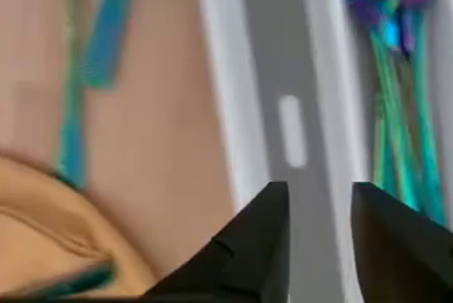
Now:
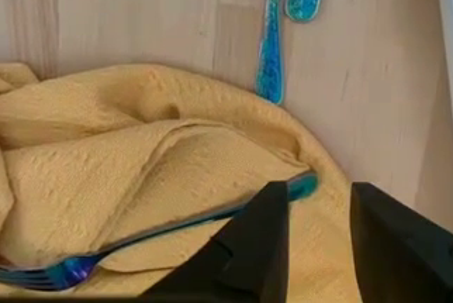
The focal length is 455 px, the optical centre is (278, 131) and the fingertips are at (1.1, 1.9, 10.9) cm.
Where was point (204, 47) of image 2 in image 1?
[3, 125]
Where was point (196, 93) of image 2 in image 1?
out of view
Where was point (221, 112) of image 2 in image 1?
[7, 196]
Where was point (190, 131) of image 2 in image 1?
out of view
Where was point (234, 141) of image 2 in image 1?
[12, 229]
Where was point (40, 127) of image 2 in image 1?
out of view
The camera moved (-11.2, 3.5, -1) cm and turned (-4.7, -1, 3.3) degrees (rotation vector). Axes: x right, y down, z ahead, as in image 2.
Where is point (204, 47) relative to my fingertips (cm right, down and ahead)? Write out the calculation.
In image 1: (3, 125)
Lens distortion: small
Without the rotation = (3, 125) rotated by (4.7, 1, -3.3) degrees = (12, 103)
Shift in x = 12 − 204 = -192 px
Pixels from centre = 12 − 278 = -266 px
Depth = (focal length × move right − pixels from centre × move ahead) ÷ shift = (455 × (-11.2) − (-266) × (-1)) ÷ (-192) = (-5096 − 266) ÷ (-192) = -5362 ÷ (-192) = 27.9 cm
Right of the camera = (x − centre x) × depth ÷ focal length = (204 − 278) × 27.9 ÷ 455 = -4.5 cm
Down from the camera = (y − centre y) × depth ÷ focal length = (47 − 131) × 27.9 ÷ 455 = -5.2 cm
Offset = (right, down, depth) − fingertips = (-4.5, -5.2, 27.9) − (1.1, 1.9, 10.9) = (-5.6, -7.1, 17.0) cm
Between the fingers? no
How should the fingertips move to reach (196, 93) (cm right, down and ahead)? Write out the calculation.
In image 1: out of view, so can't triangulate
Depth by eye ≈ 26.5 cm
Right of the camera = (x − centre x) × depth ÷ focal length = (196 − 278) × 26.5 ÷ 455 = -4.8 cm
Down from the camera = (y − centre y) × depth ÷ focal length = (93 − 131) × 26.5 ÷ 455 = -2.2 cm
Offset = (right, down, depth) − fingertips = (-4.8, -2.2, 26.5) − (1.1, 1.9, 10.9) = (-5.9, -4.1, 15.6) cm
Between the fingers? no
